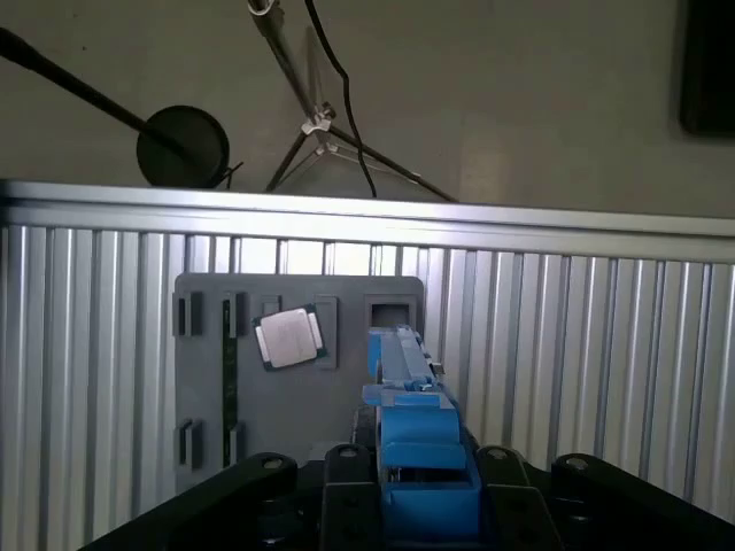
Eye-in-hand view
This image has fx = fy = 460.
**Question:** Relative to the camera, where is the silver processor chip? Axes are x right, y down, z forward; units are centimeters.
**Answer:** (-6.2, 4.5, 36.4)

